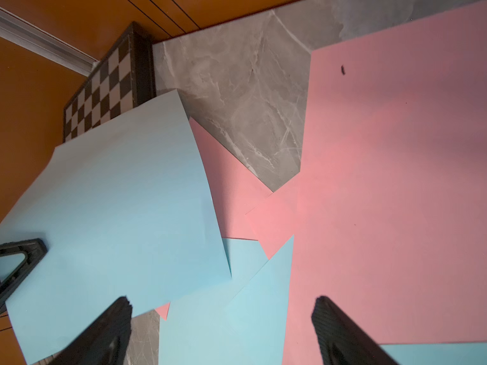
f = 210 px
The distance separating the light blue paper near column 117, row 207 from the fingertips is 7.3 inches.
